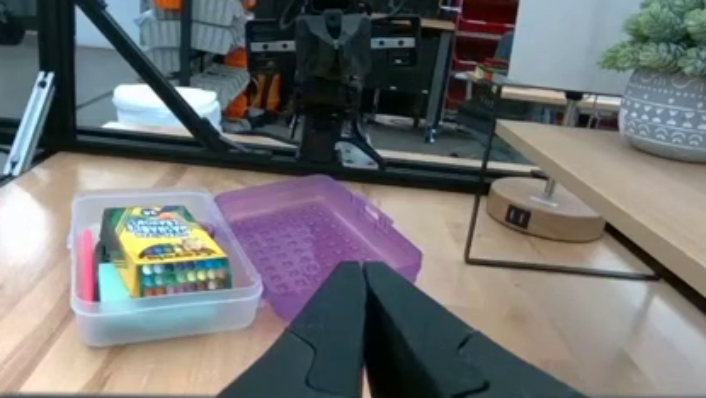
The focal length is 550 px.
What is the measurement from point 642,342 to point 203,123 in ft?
1.800

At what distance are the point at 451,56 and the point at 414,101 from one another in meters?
0.389

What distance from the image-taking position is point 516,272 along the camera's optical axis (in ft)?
1.821

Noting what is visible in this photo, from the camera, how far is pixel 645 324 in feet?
1.619

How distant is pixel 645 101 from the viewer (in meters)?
0.434

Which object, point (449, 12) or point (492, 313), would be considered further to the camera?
point (449, 12)

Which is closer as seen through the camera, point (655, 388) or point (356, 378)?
point (356, 378)

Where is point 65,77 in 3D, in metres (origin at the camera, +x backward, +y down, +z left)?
(-0.683, -0.159, 0.377)

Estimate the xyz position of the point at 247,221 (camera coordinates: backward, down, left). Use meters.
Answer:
(-0.569, 0.024, 0.112)

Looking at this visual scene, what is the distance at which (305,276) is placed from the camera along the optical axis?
0.479m

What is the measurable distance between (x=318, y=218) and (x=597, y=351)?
11.29 inches

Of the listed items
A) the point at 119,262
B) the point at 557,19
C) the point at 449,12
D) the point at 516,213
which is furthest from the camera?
the point at 449,12

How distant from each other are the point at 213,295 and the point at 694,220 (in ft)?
0.963

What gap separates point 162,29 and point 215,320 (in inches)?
95.04

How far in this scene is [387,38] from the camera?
580 mm

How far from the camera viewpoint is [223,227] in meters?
0.462

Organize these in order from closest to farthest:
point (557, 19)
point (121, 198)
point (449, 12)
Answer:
point (121, 198) < point (557, 19) < point (449, 12)

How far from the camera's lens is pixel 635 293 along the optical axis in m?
0.548

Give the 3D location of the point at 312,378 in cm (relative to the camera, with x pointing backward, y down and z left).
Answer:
(-6.2, 2.0, 0.5)

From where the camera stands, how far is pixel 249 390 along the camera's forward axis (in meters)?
0.058

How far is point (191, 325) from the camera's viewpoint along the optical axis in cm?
37.5

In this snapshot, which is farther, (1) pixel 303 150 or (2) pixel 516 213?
(1) pixel 303 150

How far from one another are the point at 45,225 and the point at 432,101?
11.215 ft
